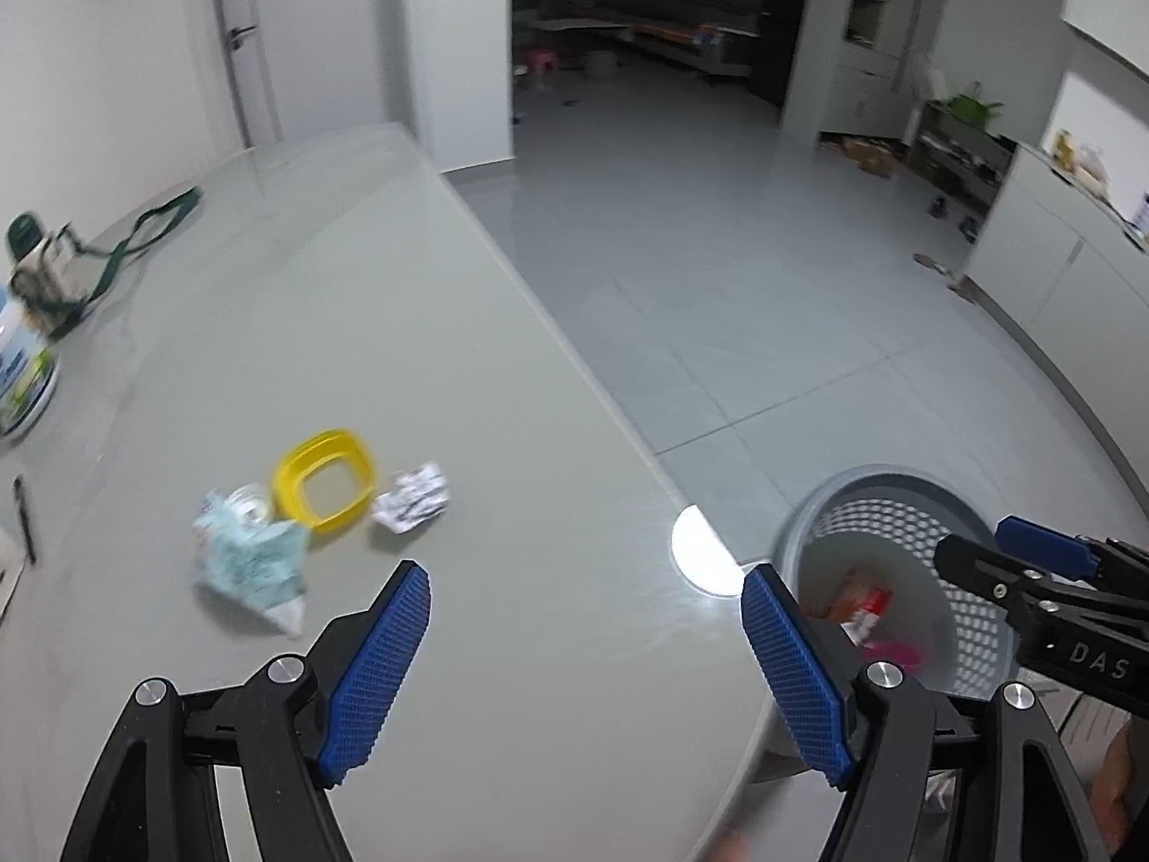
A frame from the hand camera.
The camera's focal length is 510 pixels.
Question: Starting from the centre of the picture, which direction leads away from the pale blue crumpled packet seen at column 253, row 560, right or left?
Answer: Right.

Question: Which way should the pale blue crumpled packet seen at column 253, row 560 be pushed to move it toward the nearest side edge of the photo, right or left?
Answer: Left.

